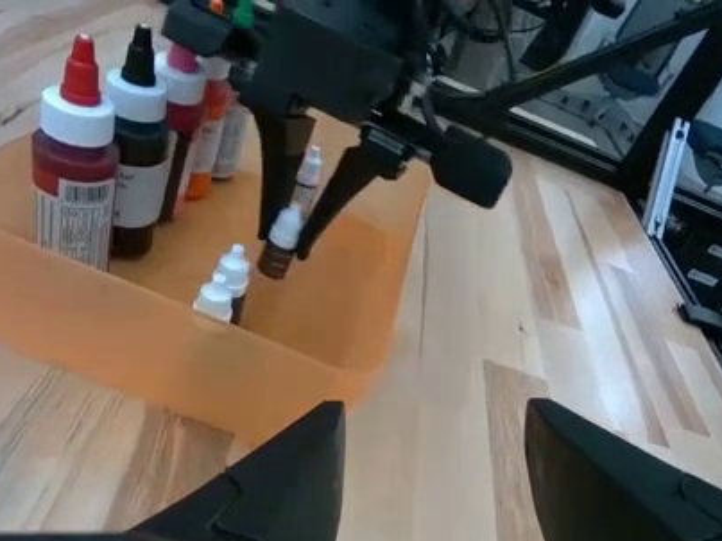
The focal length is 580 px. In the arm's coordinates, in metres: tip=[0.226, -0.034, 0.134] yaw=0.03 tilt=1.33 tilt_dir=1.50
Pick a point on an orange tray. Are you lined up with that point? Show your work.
Orange tray: at (151, 341)
Spot straight below the gripper: below the image
Gap right in the image ≈ -0.076 m
Gap up in the image ≈ 0.111 m
Image right, in the arm's axes = (cos(yaw), sin(yaw)) = (cos(0.03), sin(0.03)) = (1.000, 0.030)
Image up, in the arm's axes = (-sin(yaw), cos(yaw)) = (-0.030, 1.000)
Move = gap right · image right + gap up · image up = -0.076 · (1.000, 0.030) + 0.111 · (-0.030, 1.000) = (-0.079, 0.109) m
New position = tip + move = (0.226, -0.034) + (-0.079, 0.109) = (0.147, 0.075) m
Length of the move = √((-0.079)² + 0.109²) = 0.135 m
Lined up (within 0.02 m)? 0.135 ≥ 0.02, so no
